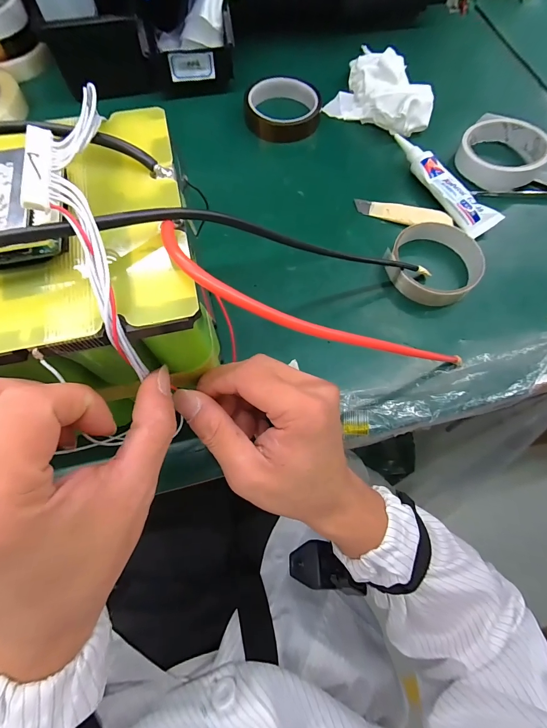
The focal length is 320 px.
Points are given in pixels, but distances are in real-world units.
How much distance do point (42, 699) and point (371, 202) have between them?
43.0cm

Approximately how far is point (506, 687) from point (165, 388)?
0.29 m

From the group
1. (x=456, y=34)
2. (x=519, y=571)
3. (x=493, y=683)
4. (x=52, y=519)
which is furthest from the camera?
(x=519, y=571)

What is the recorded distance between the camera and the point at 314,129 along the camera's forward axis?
1.295 feet

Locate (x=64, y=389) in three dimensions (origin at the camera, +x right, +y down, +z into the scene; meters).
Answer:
(-0.080, 0.010, 0.124)

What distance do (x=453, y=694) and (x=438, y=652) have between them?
24 millimetres

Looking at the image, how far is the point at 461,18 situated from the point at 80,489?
0.74 meters

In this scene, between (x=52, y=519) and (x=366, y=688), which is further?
(x=366, y=688)

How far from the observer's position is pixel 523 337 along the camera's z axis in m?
0.29

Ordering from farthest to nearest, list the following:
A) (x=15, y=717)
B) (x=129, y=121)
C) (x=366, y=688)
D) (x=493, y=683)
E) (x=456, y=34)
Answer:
(x=456, y=34) → (x=366, y=688) → (x=493, y=683) → (x=129, y=121) → (x=15, y=717)

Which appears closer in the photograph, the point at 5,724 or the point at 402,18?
the point at 5,724

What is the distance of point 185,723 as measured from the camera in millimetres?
250

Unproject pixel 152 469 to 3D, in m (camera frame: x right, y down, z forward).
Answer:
(-0.057, 0.049, 0.151)

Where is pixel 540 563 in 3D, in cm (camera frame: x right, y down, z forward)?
(85.9, 64.1, 104.0)

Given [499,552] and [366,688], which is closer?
[366,688]

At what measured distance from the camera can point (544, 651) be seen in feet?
0.81

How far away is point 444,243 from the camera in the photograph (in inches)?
12.84

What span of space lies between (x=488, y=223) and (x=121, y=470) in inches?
15.18

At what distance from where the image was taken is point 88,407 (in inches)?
5.29

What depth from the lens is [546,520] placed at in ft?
3.21

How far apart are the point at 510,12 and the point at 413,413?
65.5cm

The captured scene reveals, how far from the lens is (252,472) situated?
17.4 centimetres

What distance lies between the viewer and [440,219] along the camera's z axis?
330 mm
